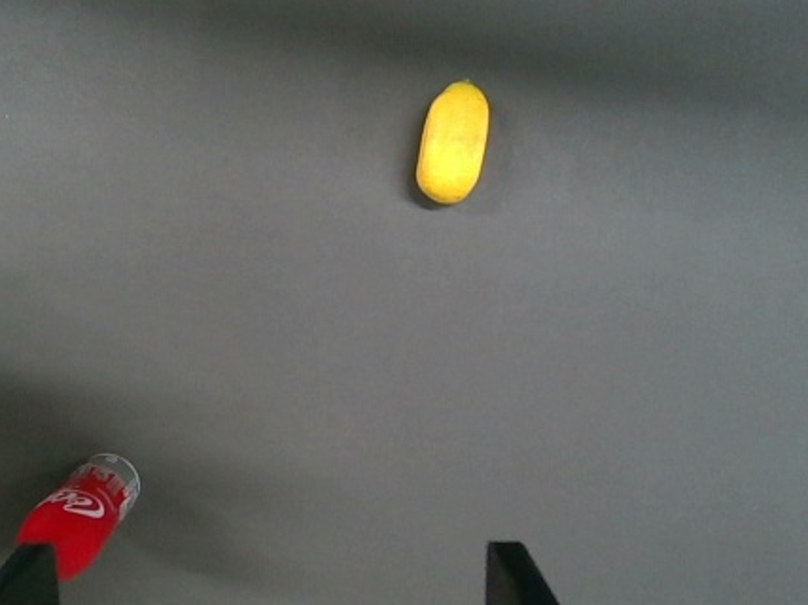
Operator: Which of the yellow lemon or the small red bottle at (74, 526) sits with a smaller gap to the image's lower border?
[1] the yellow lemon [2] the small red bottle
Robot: [2] the small red bottle
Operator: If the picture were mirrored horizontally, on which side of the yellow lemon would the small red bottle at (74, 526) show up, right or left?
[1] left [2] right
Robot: [2] right
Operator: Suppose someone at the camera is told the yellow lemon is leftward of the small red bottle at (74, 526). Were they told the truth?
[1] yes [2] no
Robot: [2] no
